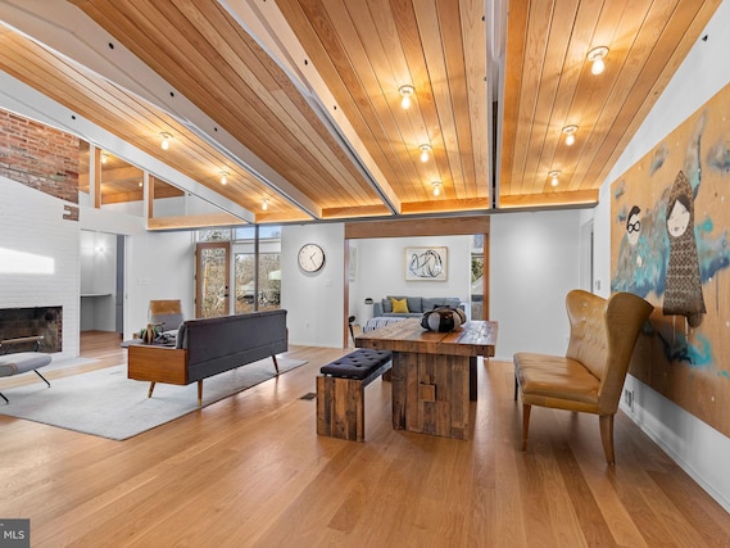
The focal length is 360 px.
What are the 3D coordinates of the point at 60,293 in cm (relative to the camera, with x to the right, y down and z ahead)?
(-453, 29, 518)

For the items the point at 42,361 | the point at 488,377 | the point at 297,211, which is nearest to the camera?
the point at 42,361

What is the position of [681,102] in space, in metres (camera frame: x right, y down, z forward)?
(1.99, -1.08, 2.35)

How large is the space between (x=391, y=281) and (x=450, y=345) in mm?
6454

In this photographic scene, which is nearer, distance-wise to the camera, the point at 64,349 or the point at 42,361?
the point at 42,361

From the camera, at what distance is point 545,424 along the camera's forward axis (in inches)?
120

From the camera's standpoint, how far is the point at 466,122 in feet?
10.1

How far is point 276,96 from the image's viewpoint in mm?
2784

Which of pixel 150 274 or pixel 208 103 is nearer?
pixel 208 103

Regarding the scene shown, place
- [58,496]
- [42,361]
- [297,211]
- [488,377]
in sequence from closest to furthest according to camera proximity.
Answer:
[58,496]
[42,361]
[488,377]
[297,211]

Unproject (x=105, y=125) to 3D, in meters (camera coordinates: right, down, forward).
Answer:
(-2.69, -1.54, 3.63)

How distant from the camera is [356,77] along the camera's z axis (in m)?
2.48

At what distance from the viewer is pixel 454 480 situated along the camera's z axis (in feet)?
6.89

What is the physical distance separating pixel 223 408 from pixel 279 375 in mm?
1215

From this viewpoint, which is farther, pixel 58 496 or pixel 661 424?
pixel 661 424

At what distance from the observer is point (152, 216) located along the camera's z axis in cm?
706

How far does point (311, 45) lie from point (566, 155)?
2818 mm

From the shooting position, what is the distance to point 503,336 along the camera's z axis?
18.4ft

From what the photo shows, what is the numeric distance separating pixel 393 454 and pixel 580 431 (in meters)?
1.57

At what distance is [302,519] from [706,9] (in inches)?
129

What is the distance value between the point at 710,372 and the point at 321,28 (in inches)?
112

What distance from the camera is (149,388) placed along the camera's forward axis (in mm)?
3725

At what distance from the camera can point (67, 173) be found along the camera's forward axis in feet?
17.5
